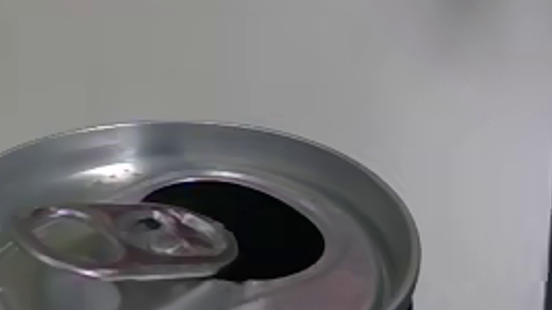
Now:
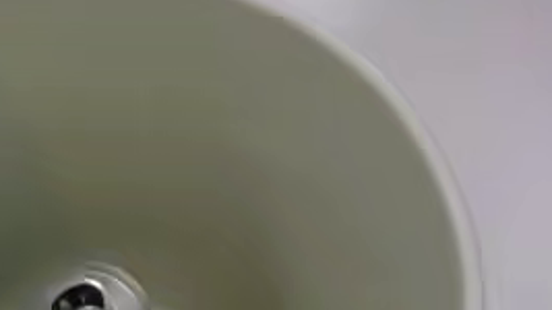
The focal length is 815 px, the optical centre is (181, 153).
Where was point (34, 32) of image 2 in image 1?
out of view
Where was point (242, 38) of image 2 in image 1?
out of view
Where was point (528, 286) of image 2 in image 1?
out of view
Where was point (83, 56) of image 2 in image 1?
out of view
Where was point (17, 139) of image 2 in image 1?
out of view
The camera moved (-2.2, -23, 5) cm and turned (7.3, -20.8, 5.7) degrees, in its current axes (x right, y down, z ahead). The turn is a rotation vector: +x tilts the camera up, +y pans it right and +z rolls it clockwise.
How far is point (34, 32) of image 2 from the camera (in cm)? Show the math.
Match in image 1: out of view, so can't triangulate
Estimated depth ≈ 28.2 cm
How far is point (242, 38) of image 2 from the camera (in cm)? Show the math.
Match in image 1: out of view, so can't triangulate
Estimated depth ≈ 28.1 cm
